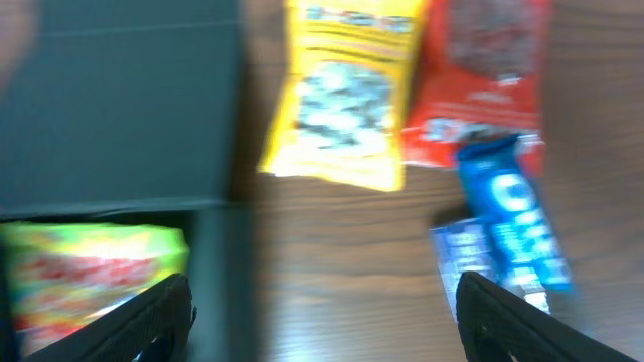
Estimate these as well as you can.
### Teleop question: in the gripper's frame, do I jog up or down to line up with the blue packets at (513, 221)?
Down

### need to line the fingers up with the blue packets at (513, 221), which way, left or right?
Right

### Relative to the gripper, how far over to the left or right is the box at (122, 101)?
Left: 15.5cm

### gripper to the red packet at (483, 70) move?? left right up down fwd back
Right: 13.2cm / up: 4.2cm / forward: 20.6cm

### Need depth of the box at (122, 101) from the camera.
25.3cm

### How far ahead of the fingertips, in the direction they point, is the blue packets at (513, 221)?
13.9cm

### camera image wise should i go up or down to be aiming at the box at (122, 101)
Up

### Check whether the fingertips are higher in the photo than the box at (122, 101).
No

